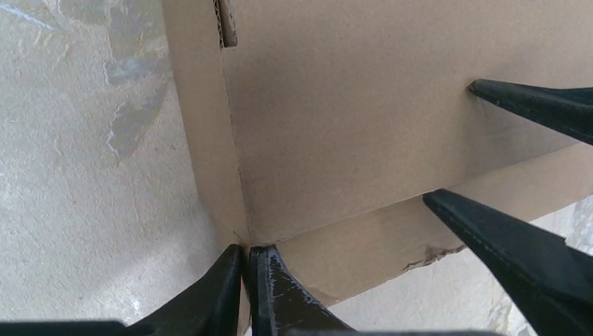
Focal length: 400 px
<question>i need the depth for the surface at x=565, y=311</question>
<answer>about 12.3 centimeters</answer>
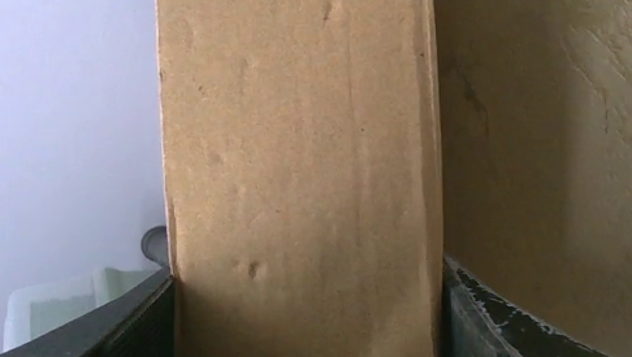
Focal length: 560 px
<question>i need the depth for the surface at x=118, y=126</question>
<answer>about 73.7 centimeters</answer>
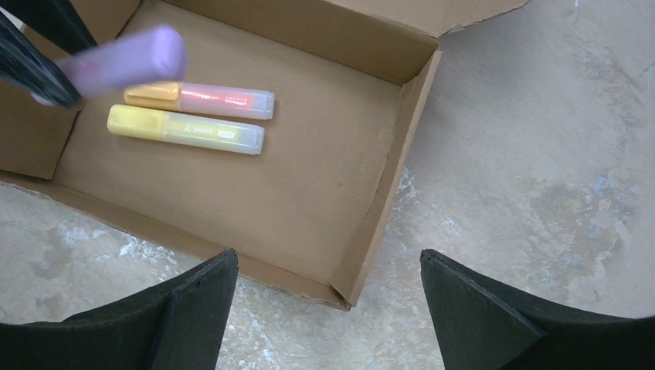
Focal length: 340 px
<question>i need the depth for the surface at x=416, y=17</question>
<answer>about 23.6 centimeters</answer>
